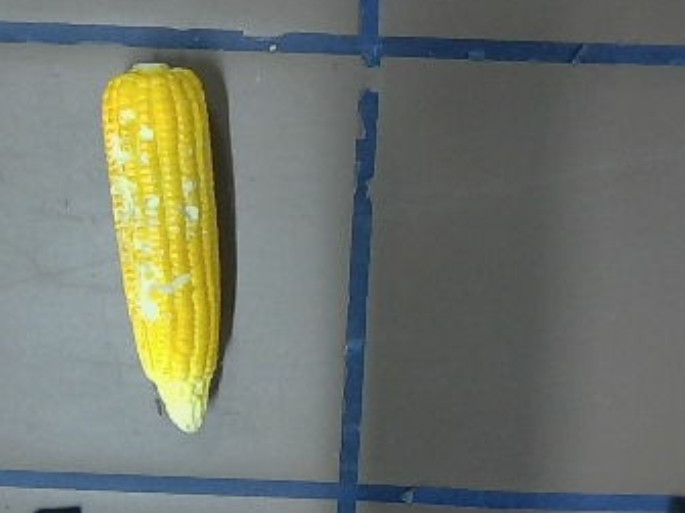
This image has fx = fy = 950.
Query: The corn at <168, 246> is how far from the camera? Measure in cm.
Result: 43.5
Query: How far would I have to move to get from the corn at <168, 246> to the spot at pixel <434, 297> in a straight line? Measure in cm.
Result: 14.4
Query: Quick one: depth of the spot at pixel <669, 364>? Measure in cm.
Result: 51.0
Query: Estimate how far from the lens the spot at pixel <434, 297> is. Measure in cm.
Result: 49.6
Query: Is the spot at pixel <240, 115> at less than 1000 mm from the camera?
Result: yes
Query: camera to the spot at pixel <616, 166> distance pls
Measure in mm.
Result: 482
